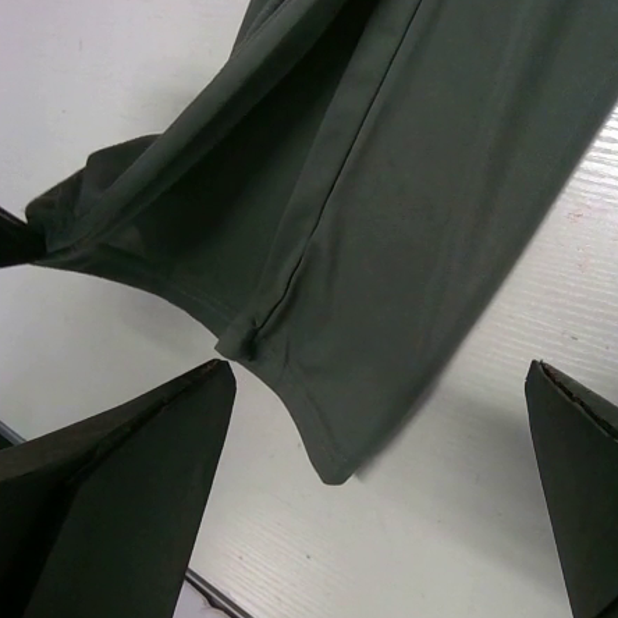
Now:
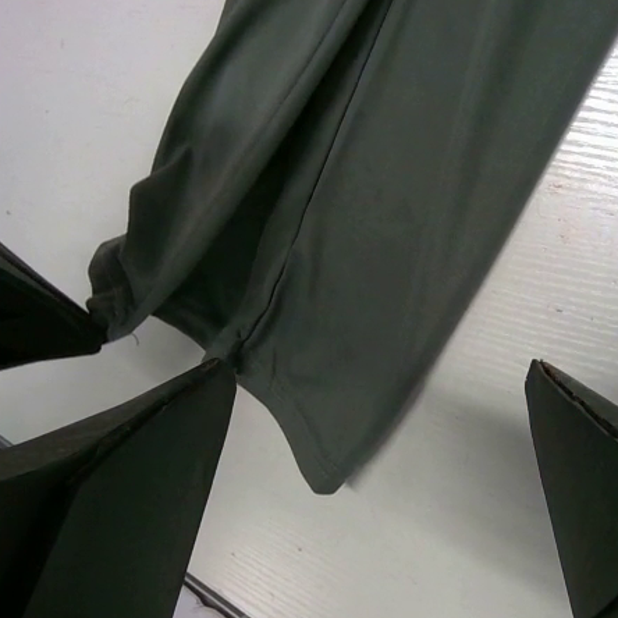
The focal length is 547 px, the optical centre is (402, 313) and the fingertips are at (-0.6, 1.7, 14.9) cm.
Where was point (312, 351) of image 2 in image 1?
[325, 344]
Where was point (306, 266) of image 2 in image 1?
[325, 257]
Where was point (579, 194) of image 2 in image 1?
[599, 224]
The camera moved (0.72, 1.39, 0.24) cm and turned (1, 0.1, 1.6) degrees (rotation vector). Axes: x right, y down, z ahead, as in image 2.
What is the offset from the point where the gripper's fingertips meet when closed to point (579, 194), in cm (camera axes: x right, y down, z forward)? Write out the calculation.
In image 1: (599, 224)
Lens distortion: small
Corrected for the turn = (599, 224) rotated by (-1, -0.1, -1.6) degrees = (595, 228)
Disparity in y = 228 − 194 = 34 px
Pixels from centre = 228 − 313 = -85 px
Depth = (focal length × move down − pixels from centre × move ahead) ÷ disparity = (547 × 1.39 − (-85) × 0.24) ÷ 34 = (760.33 − (-20.4)) ÷ 34 = 780.73 ÷ 34 = 23.0 cm
Right of the camera = (x − centre x) × depth ÷ focal length = (579 − 402) × 23.0 ÷ 547 = 7.4 cm
Down from the camera = (y − centre y) × depth ÷ focal length = (194 − 313) × 23.0 ÷ 547 = -5.0 cm
Offset = (right, down, depth) − fingertips = (7.4, -5.0, 23.0) − (-0.6, 1.7, 14.9) = (8.0, -6.7, 8.1) cm
Between the fingers? no
